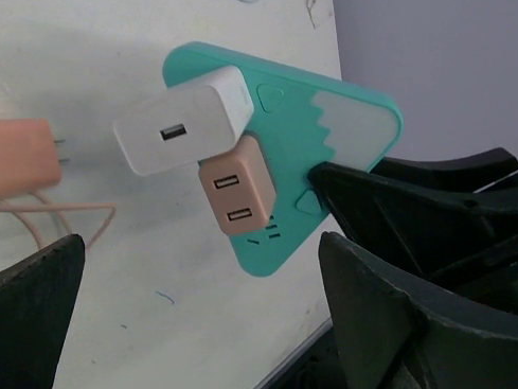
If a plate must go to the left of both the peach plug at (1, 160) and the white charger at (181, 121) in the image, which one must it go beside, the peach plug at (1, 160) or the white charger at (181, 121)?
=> the peach plug
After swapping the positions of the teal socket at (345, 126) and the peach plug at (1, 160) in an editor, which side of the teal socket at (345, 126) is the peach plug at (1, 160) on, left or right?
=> right
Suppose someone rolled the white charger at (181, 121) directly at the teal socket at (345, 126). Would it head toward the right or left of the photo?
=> right
